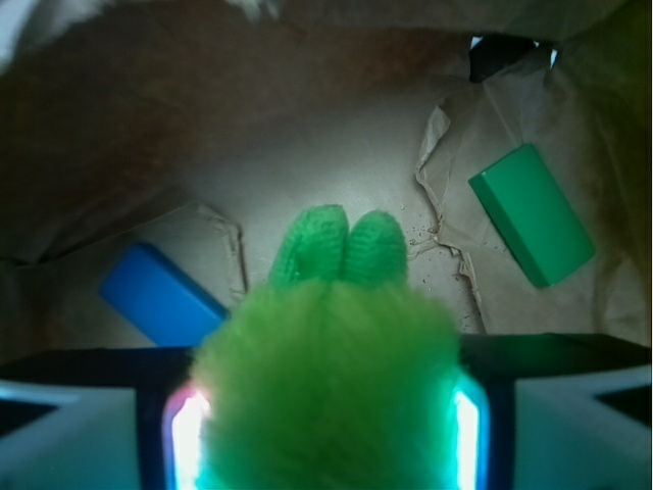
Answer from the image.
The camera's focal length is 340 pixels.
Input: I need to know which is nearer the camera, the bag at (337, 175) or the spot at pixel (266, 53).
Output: the spot at pixel (266, 53)
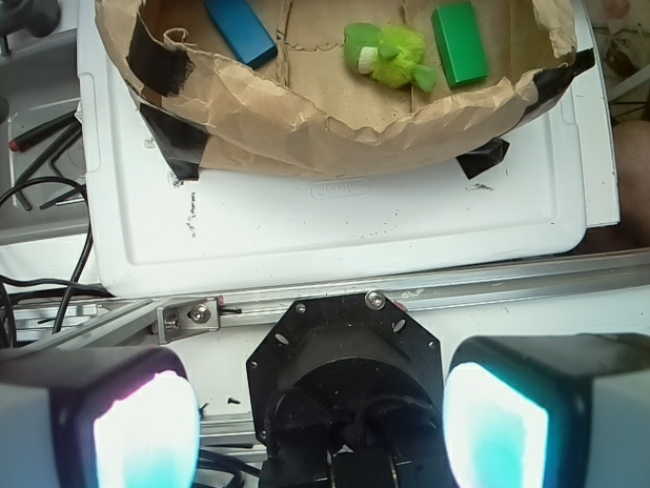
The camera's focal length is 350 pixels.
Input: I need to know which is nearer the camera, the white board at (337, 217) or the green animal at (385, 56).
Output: the green animal
